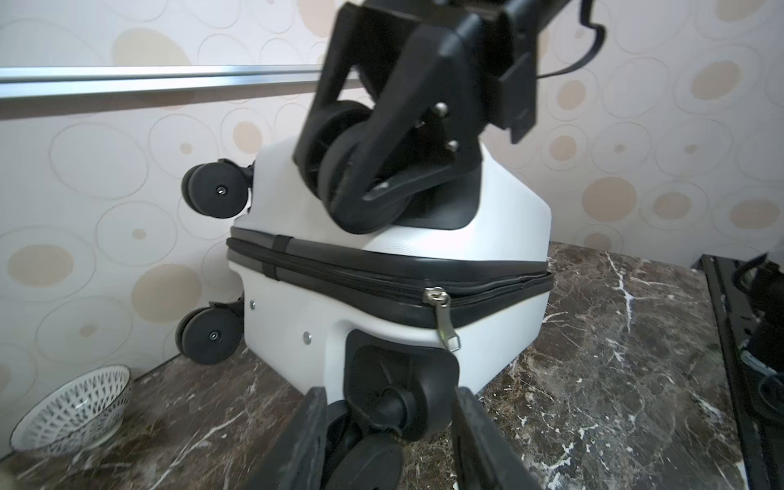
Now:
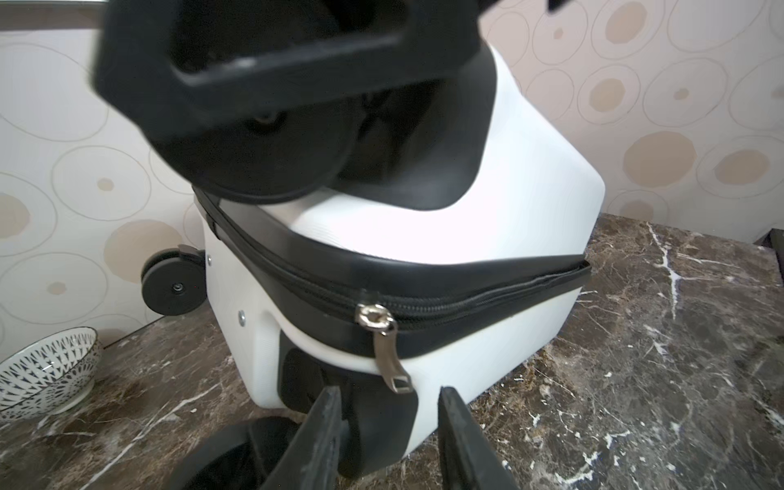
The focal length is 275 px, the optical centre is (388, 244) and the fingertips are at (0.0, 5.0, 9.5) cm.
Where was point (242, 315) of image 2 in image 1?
[309, 335]
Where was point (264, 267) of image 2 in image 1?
[343, 282]
